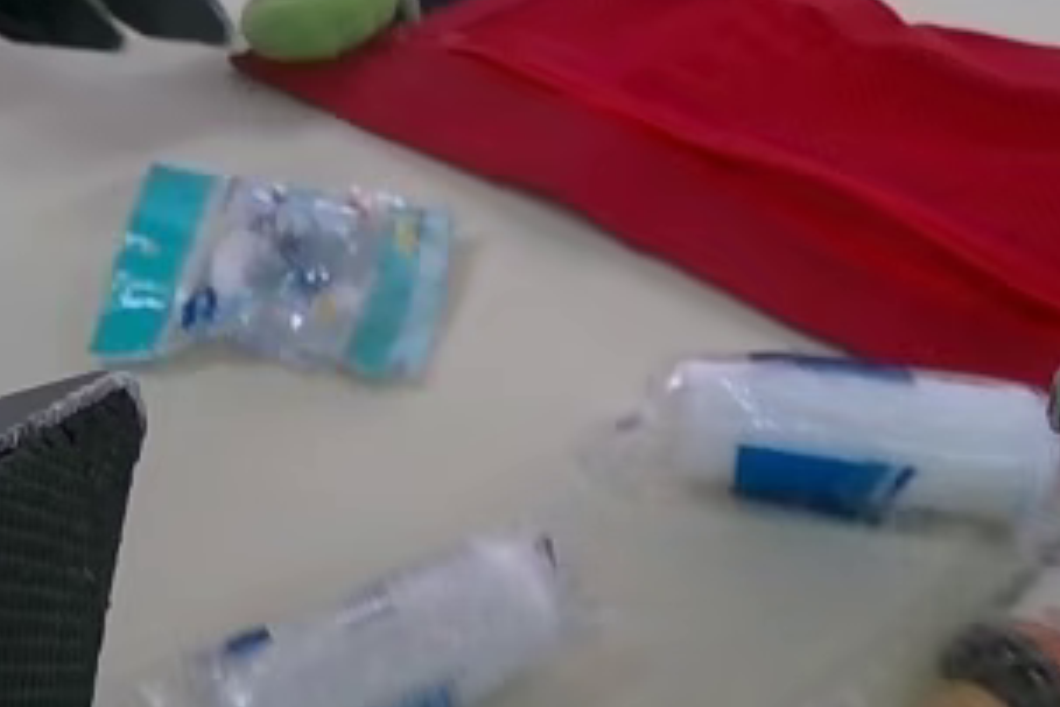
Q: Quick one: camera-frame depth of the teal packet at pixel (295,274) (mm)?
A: 373 mm from the camera.
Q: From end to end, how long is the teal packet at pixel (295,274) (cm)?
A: Maybe 9.0 cm.
